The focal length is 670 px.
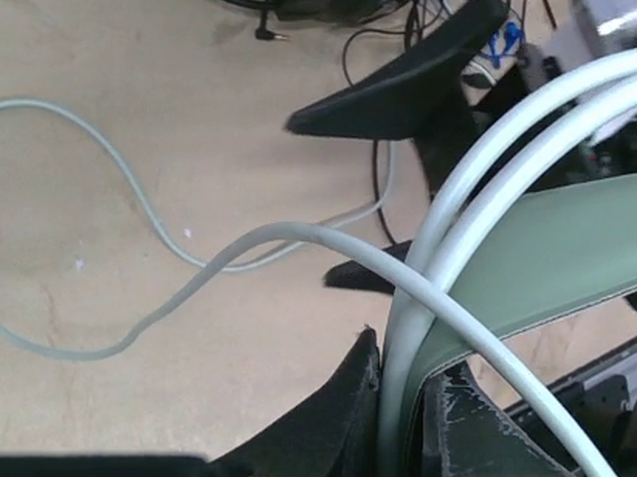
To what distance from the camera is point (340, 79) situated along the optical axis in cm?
56.1

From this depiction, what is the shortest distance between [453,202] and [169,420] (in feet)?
1.30

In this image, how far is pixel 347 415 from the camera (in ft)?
0.31

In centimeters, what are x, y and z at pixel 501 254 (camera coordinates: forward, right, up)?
(11.8, 3.3, -0.3)

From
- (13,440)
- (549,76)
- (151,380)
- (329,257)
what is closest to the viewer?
(549,76)

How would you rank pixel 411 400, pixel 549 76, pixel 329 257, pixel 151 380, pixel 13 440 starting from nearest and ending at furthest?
pixel 411 400 → pixel 549 76 → pixel 13 440 → pixel 151 380 → pixel 329 257

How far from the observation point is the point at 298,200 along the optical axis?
0.54 m

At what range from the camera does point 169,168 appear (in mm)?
485

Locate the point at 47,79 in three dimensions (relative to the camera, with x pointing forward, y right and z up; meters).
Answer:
(0.449, -0.163, 0.098)

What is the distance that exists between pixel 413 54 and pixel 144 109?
215 millimetres

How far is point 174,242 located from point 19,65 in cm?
14.1

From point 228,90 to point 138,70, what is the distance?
63mm

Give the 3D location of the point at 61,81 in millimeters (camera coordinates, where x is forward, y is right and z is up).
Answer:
(452, -156, 98)

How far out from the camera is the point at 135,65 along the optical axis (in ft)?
1.56

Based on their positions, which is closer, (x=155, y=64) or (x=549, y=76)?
(x=549, y=76)

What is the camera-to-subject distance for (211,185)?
499 millimetres

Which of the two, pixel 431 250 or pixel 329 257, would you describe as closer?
pixel 431 250

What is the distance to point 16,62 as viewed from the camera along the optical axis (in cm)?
44.0

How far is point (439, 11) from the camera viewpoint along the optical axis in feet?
2.02

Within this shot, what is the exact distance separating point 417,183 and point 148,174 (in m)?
0.24

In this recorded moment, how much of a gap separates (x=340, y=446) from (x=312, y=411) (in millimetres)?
15

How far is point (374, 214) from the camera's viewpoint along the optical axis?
571mm

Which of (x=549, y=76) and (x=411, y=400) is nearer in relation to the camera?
(x=411, y=400)
